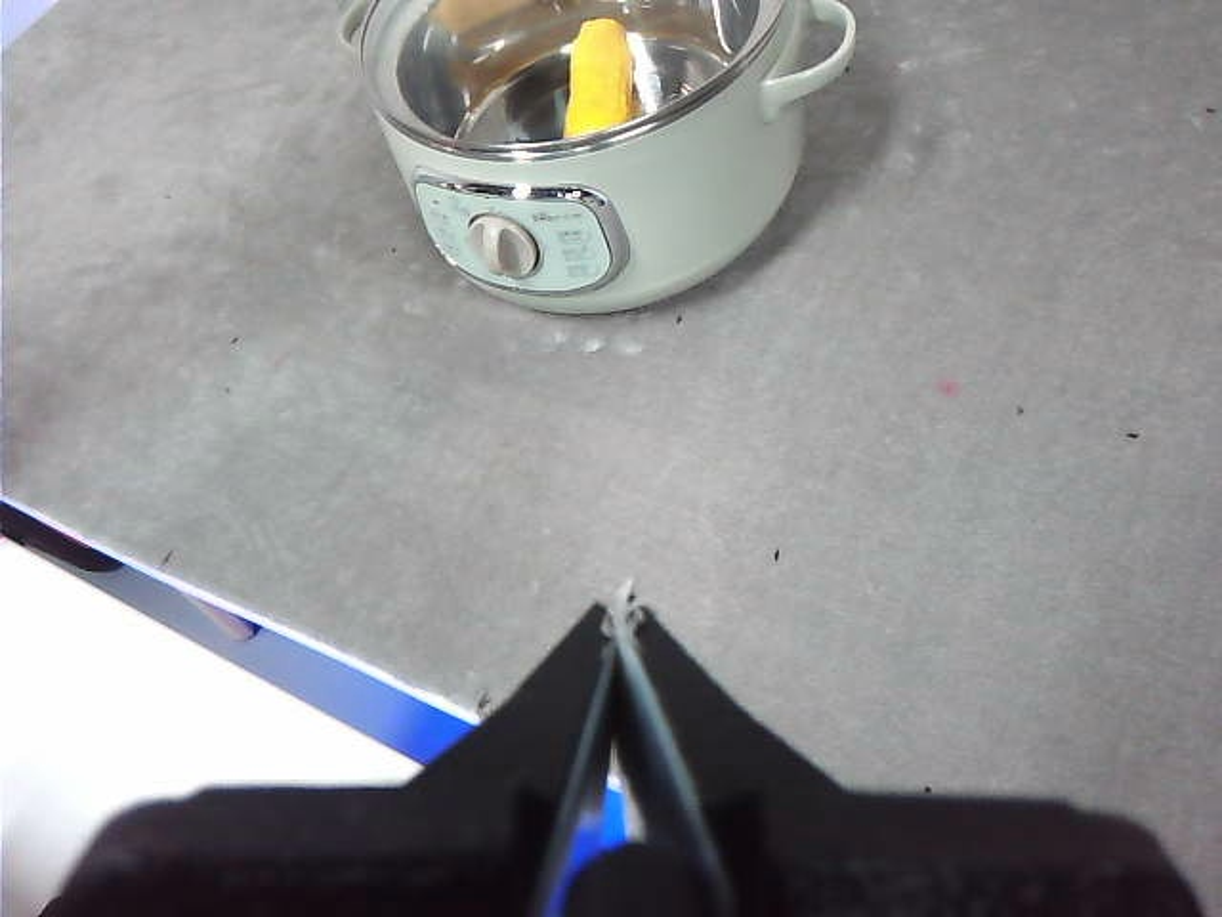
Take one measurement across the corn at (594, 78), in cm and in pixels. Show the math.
Real size ≈ 3.9 cm
Endpoints: (569, 78), (632, 78)
Size in the image = 632 - 569 = 63 px
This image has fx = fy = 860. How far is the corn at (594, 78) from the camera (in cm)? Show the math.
Depth = focal length × real size / size in the image = 860 × 3.9 / 63 = 53.2 cm
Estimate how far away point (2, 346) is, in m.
0.615
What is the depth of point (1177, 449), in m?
0.419
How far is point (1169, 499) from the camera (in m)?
0.408
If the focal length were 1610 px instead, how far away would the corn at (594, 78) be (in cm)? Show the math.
Depth = focal length × real size / size in the image = 1610 × 3.9 / 63 = 99.7 cm
